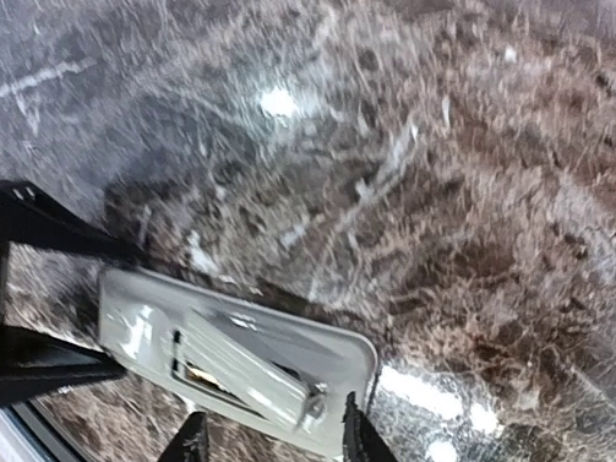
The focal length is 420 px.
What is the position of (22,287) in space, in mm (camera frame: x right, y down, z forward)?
(-198, 41, 243)

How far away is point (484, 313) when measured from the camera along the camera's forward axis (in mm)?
135

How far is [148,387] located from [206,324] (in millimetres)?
82

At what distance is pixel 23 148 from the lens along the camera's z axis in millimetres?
236

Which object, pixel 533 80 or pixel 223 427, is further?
pixel 223 427

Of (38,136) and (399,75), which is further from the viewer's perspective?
(38,136)

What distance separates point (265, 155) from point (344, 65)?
0.154 ft

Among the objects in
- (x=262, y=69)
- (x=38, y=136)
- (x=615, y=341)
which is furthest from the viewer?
(x=38, y=136)

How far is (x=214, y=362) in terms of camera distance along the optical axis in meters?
0.145

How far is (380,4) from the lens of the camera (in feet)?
0.465

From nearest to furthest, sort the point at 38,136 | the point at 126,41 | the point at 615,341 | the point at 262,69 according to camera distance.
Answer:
the point at 615,341, the point at 262,69, the point at 126,41, the point at 38,136

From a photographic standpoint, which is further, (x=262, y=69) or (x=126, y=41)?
(x=126, y=41)

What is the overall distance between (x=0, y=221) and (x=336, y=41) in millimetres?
152

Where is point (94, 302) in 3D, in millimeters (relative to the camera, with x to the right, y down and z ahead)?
(-118, 41, 211)

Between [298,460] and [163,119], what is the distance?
16.7 cm

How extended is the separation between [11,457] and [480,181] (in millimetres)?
423

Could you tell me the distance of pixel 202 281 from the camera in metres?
0.179

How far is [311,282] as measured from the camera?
0.159 metres

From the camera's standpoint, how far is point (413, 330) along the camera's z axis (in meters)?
0.145

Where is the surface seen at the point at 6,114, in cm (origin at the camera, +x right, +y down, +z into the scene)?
(-22.3, -8.6, 24.7)

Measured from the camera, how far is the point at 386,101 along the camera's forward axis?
14.4 centimetres

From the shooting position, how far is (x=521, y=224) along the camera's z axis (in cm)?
12.9

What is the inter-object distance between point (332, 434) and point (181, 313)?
7.6 cm
